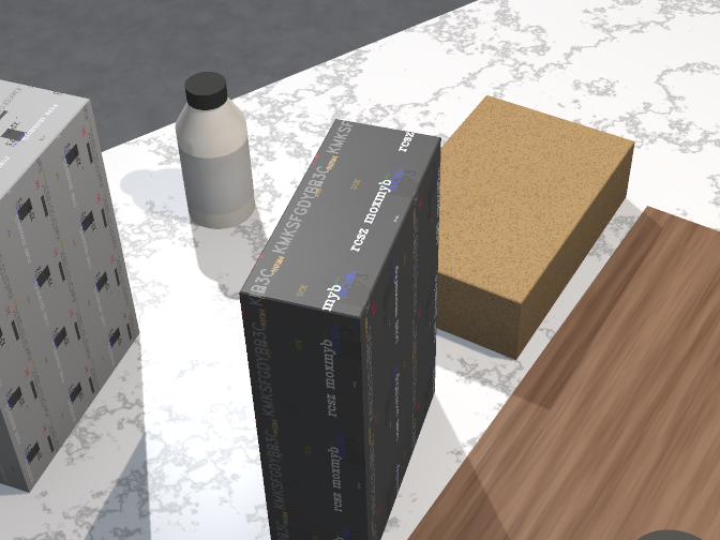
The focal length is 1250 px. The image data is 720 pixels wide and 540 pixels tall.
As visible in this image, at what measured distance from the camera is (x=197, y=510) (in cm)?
77.3

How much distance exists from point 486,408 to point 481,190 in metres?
0.168

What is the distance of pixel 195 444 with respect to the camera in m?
0.811

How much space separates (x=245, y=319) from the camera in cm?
61.6

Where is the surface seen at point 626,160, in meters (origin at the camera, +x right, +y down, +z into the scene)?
(0.200, -0.082, 0.936)

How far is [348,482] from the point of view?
2.239ft

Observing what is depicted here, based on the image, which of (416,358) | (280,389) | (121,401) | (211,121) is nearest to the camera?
(280,389)

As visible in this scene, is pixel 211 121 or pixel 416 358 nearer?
pixel 416 358

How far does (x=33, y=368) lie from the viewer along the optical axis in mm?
754

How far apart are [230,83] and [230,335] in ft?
6.000

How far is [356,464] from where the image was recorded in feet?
2.194

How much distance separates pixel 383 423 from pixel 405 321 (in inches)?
2.28

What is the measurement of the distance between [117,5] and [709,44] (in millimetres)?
2002

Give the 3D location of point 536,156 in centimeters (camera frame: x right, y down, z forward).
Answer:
(13.1, -8.4, 92.9)

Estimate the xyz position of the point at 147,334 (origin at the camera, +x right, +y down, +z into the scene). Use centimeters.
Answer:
(-15.1, 4.6, 88.4)

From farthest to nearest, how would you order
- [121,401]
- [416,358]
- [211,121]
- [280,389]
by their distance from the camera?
[211,121]
[121,401]
[416,358]
[280,389]

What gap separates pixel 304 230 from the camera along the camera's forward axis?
635 mm

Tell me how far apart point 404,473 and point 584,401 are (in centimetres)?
13.4

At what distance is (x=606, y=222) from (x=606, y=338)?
0.118 m

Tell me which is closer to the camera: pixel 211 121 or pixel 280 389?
pixel 280 389

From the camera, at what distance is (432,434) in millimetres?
812

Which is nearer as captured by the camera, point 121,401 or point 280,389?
point 280,389

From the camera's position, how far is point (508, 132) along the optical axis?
0.951 m
